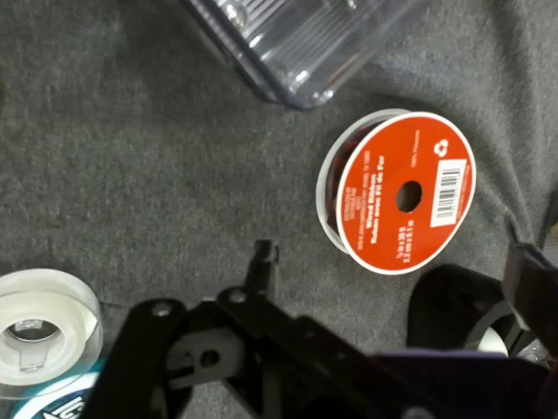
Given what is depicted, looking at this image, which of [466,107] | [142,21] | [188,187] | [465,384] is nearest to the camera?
[465,384]

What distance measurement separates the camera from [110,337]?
235mm

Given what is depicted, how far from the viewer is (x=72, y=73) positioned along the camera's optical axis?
19.4cm

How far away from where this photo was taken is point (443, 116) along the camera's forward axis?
0.259 metres

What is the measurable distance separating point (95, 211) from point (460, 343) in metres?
0.224

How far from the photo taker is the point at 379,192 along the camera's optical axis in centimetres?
23.6

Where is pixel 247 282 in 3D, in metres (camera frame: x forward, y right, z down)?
(0.130, -0.009, 0.022)

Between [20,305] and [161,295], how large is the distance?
0.063 m

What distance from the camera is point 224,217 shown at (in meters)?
0.238

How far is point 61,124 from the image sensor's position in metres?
0.199

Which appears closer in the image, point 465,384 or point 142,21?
point 465,384

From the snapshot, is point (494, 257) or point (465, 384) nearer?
point (465, 384)

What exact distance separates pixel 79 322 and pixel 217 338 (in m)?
0.129

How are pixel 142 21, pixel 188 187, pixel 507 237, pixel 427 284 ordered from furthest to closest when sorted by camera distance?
pixel 507 237 > pixel 427 284 > pixel 188 187 > pixel 142 21

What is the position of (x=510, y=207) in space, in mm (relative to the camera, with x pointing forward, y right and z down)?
(317, 180, -2)

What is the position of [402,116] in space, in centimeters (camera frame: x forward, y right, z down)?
(22.9, 6.8, -5.1)

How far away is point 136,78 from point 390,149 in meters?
0.132

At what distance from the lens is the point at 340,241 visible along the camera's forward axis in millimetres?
246

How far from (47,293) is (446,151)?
8.71 inches

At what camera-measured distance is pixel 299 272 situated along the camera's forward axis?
0.875ft

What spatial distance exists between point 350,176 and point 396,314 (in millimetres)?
135

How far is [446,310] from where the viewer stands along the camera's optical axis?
0.276 meters

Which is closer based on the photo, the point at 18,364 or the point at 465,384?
the point at 465,384
